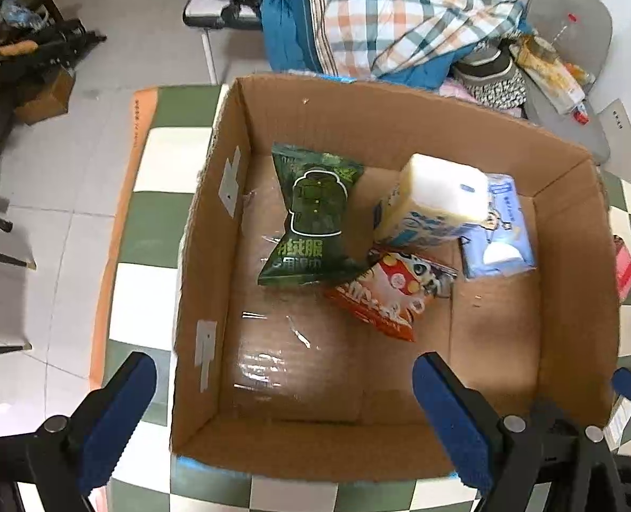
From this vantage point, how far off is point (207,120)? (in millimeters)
~307 millimeters
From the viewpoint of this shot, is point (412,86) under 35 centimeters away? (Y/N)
N
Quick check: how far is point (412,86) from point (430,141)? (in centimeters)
~61.9 centimeters
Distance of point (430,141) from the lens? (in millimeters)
~254 millimeters
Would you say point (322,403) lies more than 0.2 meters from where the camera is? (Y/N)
Y
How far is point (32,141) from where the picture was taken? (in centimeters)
~101.6 centimeters
